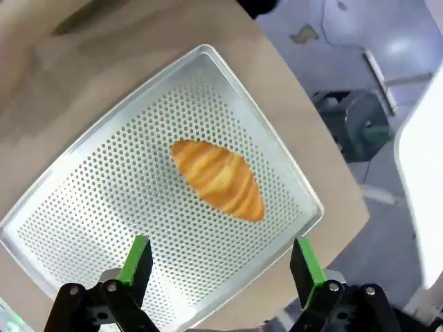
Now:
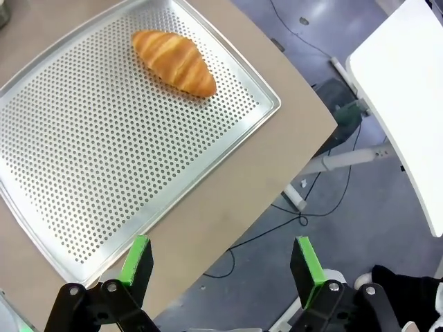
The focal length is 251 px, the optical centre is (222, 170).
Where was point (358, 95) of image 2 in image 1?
[389, 97]
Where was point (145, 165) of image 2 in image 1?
[190, 279]
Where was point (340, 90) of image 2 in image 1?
[375, 107]
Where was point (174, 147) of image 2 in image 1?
[217, 263]
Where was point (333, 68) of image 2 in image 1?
[368, 65]
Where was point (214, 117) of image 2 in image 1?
[258, 232]
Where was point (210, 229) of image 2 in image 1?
[241, 318]
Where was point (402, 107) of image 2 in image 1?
[434, 180]
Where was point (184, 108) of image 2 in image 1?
[230, 227]
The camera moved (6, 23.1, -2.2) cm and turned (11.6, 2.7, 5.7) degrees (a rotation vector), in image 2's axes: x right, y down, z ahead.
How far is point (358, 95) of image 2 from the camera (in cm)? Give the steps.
In image 1: (389, 97)
Lens distortion: too large to triangulate
Depth by eye ≈ 160.3 cm
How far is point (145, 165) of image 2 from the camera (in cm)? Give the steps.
In image 1: (190, 279)
Lens distortion: too large to triangulate
Depth by eye ≈ 31.8 cm
